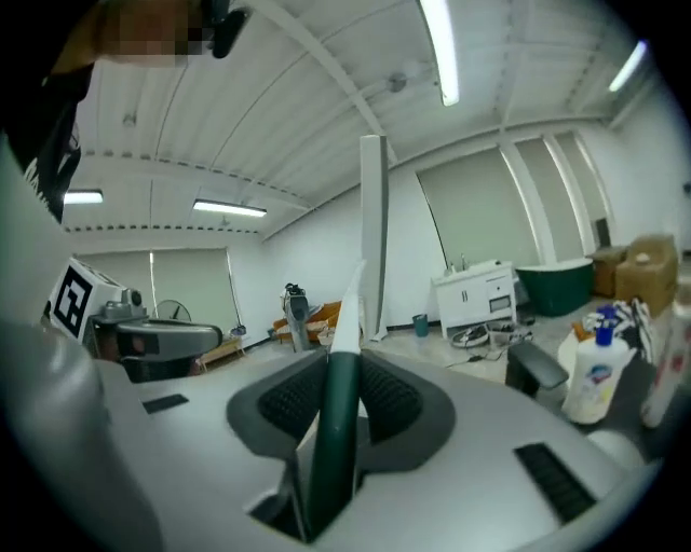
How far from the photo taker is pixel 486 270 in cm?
158.7

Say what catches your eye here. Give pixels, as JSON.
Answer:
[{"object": "dark green handle", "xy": [337, 414]}]

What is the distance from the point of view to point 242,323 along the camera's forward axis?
11.094 feet

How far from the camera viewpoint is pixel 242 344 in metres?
3.227

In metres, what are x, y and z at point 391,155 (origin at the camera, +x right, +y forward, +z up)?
(0.684, 2.083, 1.754)

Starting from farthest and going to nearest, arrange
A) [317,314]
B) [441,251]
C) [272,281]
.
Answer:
[272,281] → [317,314] → [441,251]

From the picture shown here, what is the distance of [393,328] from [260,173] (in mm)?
3274

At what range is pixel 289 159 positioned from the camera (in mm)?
1931

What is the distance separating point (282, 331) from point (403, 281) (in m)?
2.682

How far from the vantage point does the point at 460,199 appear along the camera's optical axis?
2.085m

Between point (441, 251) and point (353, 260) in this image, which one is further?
point (353, 260)

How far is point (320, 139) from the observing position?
1731 millimetres

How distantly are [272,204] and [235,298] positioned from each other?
7.613 feet

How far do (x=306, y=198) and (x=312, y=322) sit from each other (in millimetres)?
2483

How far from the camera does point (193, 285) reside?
2.780 meters

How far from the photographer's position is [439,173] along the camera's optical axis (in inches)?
85.64

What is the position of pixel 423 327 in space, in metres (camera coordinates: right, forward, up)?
(1.118, 2.139, -0.780)

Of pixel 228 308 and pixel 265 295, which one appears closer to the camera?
pixel 228 308
